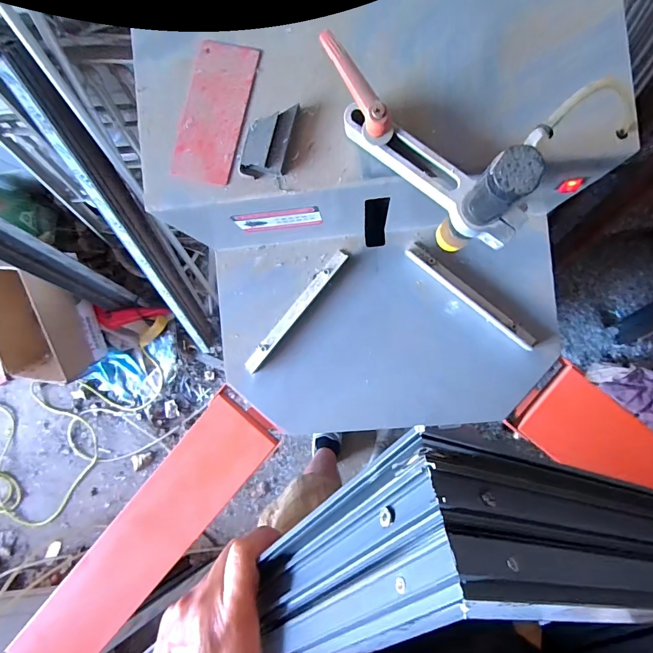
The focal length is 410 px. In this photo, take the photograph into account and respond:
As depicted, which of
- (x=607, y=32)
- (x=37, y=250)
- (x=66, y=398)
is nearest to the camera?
(x=607, y=32)

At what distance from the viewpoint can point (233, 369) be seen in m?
0.62

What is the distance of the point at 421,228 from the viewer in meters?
0.61

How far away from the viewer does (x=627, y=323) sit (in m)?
1.23

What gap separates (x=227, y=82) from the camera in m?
0.43

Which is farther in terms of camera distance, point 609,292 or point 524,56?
point 609,292

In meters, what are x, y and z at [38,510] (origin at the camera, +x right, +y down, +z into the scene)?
(-1.035, 0.662, 1.460)

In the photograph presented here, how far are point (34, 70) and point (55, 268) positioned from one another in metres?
0.53

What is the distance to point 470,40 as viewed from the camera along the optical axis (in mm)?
407

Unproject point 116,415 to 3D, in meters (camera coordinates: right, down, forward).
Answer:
(-0.749, 0.316, 1.444)

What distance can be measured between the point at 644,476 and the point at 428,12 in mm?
663

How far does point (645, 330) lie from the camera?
1.18 meters

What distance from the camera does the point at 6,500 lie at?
1459 millimetres

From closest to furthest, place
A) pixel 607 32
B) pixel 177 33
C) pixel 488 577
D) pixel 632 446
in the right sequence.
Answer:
1. pixel 488 577
2. pixel 607 32
3. pixel 177 33
4. pixel 632 446

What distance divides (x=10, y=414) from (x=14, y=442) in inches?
4.22

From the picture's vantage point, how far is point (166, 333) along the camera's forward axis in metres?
1.41

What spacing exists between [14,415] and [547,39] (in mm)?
1834

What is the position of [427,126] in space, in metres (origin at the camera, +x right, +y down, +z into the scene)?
(0.101, -0.201, 0.408)

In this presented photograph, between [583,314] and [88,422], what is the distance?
173.0 cm

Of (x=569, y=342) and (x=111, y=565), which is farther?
(x=569, y=342)

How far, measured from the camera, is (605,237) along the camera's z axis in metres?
1.24

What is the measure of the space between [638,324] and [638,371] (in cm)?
20.9

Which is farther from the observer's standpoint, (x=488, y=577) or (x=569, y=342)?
(x=569, y=342)
